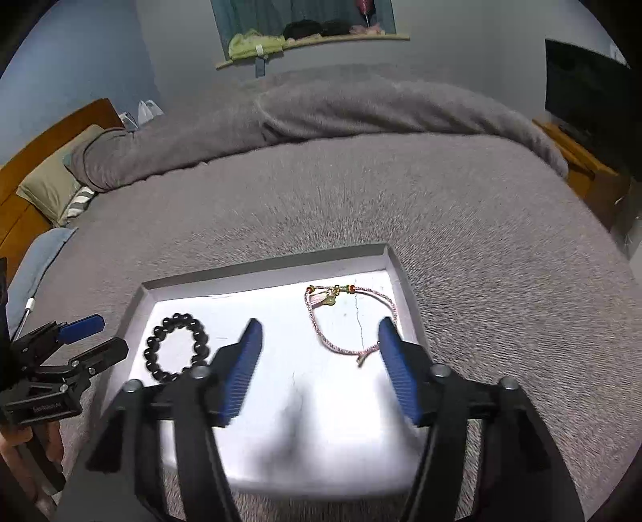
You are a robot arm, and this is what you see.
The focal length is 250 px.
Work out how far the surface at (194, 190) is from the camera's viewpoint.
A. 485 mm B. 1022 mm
A
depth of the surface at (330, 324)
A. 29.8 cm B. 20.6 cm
B
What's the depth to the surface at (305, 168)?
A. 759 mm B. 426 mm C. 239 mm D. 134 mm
B
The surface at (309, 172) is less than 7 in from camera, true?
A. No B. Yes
A
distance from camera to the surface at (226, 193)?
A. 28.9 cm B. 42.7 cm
B
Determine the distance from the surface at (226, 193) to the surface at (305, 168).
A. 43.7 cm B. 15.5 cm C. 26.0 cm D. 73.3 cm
B
